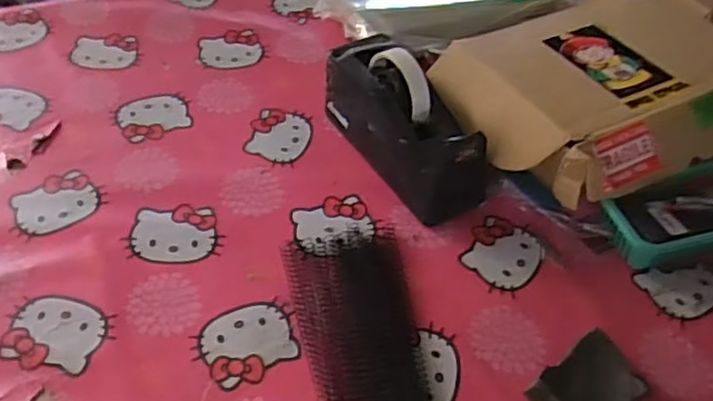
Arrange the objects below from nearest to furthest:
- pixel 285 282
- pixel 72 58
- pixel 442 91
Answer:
pixel 285 282
pixel 442 91
pixel 72 58

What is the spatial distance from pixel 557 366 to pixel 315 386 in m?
0.20

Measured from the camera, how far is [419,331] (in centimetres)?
60.4

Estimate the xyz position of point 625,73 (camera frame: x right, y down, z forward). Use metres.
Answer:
(0.285, -0.134, 0.723)

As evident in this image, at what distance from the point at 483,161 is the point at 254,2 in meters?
0.45

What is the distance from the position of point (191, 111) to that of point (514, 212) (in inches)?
14.94

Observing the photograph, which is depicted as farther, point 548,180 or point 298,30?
point 298,30

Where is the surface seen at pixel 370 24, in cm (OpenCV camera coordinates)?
(1.7, -21.0, 81.0)

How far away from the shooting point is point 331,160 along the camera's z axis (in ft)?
2.44

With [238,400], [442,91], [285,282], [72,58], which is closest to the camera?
[238,400]

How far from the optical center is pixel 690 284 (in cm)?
64.7

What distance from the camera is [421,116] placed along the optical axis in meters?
0.68

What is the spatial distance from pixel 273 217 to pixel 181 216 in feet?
0.30

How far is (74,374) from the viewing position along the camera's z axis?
1.832 feet

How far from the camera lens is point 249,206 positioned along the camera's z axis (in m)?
0.69

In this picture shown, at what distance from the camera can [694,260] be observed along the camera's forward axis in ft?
2.13

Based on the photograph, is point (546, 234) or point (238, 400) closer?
point (238, 400)

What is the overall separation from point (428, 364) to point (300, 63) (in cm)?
43.5

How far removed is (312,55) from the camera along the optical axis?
2.831 feet

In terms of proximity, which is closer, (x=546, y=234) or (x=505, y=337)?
(x=505, y=337)

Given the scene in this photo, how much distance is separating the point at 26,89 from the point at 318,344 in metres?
0.49

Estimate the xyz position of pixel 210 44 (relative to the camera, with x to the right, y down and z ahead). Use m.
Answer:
(-0.186, -0.200, 0.872)

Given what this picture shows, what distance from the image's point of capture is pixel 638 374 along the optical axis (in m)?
0.58
